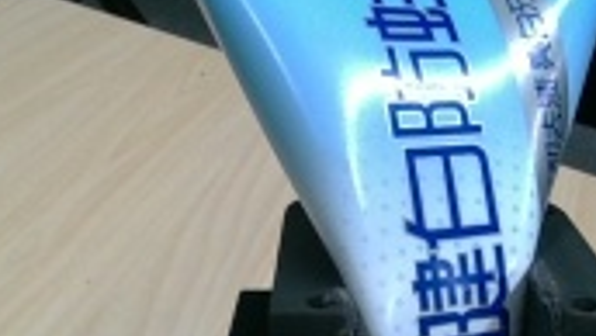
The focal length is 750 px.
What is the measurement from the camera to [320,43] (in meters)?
0.088

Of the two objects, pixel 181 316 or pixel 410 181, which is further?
pixel 181 316

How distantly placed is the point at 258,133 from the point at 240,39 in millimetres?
349

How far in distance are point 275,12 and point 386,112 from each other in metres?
0.017

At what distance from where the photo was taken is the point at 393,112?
86 millimetres

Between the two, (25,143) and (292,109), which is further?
(25,143)

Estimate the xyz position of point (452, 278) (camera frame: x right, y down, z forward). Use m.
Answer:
(0.017, 0.012, 0.083)

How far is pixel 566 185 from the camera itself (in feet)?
1.420

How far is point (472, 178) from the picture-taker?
0.278 feet

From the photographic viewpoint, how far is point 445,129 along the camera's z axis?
3.38 inches

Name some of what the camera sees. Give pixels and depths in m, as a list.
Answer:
- blue toothpaste tube [434, 133]: 0.086 m

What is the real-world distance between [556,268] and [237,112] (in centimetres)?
37.8

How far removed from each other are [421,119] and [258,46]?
2.1cm

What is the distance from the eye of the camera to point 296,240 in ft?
0.307

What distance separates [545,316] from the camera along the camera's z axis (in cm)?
7.7

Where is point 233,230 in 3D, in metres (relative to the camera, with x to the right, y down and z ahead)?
(-0.031, 0.031, 0.376)

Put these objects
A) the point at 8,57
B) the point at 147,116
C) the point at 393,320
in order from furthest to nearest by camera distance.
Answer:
1. the point at 8,57
2. the point at 147,116
3. the point at 393,320

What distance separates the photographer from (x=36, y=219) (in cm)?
37.0
